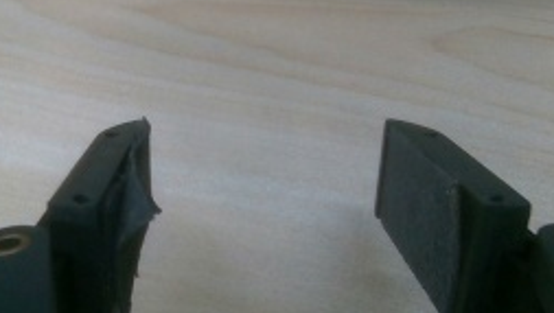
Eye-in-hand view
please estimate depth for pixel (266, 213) 131 millimetres from the camera.
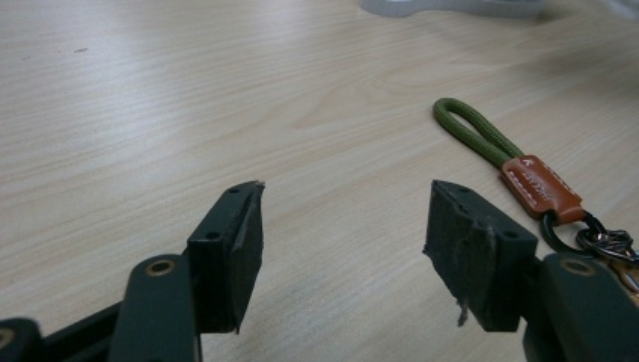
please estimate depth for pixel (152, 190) 153 millimetres from the camera.
